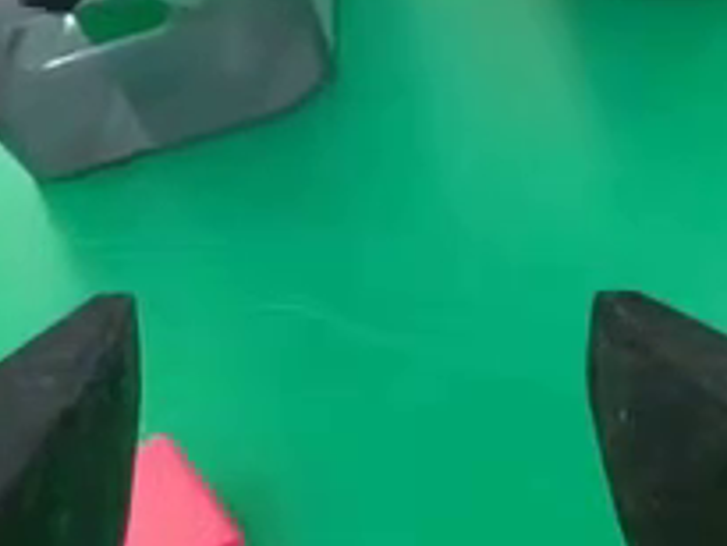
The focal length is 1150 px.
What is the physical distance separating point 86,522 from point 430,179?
0.262m

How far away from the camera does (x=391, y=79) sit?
1.230ft

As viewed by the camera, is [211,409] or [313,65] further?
[313,65]

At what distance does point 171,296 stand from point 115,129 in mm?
70

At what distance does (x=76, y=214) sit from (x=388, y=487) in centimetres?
16.9

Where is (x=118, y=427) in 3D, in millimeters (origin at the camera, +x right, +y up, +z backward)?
(-20, -12, -92)

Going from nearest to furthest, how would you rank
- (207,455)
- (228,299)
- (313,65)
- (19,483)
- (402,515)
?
(19,483)
(402,515)
(207,455)
(228,299)
(313,65)

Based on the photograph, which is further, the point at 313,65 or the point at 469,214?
the point at 313,65

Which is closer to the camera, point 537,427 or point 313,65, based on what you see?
point 537,427

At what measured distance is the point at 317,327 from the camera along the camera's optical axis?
0.318 meters

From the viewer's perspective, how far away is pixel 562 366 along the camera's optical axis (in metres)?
0.283

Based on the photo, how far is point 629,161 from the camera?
1.033 ft

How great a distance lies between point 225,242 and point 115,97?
6.4cm

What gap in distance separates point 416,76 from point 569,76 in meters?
0.052

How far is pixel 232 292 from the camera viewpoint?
34.0 centimetres

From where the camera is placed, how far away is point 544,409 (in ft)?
0.910

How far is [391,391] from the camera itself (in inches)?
11.68

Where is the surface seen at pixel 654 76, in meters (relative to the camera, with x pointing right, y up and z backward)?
(0.082, 0.057, -0.331)

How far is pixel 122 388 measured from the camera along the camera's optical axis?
0.093 m

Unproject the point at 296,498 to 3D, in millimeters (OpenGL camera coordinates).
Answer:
(-17, -54, -287)

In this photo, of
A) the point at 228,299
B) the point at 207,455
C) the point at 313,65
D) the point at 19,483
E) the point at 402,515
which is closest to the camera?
the point at 19,483

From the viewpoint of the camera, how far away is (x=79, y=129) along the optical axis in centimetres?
38.2

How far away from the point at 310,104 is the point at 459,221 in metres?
0.084
